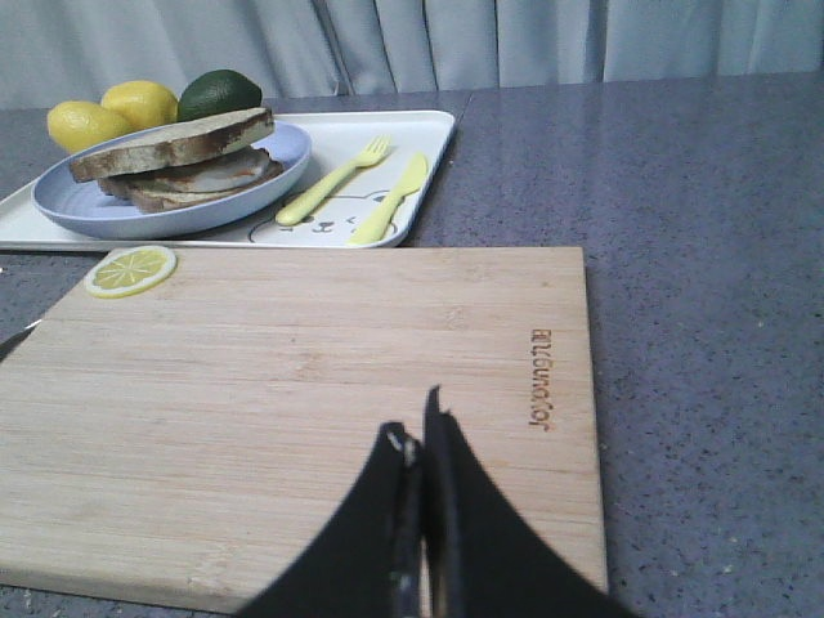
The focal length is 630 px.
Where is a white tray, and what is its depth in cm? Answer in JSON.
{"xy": [339, 135], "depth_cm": 64.3}
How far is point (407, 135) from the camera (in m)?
0.620
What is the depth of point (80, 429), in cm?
31.1
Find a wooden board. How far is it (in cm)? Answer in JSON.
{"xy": [189, 421], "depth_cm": 30.7}
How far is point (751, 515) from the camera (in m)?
0.251
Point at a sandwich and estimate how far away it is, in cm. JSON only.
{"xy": [204, 160], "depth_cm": 48.4}
